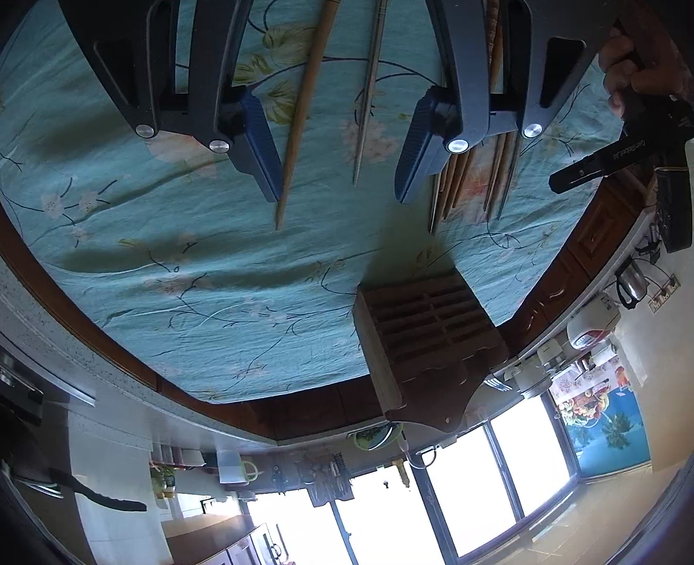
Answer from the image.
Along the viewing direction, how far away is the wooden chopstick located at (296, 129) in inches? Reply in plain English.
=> Depth: 5.5 inches.
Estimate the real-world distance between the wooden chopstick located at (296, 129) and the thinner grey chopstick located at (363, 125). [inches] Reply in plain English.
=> It's about 1.6 inches.
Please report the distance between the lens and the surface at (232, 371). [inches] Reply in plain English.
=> That's 13.8 inches.
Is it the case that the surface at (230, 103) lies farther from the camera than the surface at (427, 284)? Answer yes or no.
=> no
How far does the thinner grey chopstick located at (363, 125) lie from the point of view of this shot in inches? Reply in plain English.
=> 5.8 inches from the camera.
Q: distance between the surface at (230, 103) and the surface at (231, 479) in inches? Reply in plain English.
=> Roughly 46.9 inches in a straight line.
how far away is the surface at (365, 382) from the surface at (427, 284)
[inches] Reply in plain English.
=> Approximately 41.2 inches.
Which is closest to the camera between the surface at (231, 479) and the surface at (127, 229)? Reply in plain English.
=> It's the surface at (127, 229).
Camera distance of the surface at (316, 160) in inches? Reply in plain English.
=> About 6.3 inches from the camera.
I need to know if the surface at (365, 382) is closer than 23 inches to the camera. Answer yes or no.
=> no
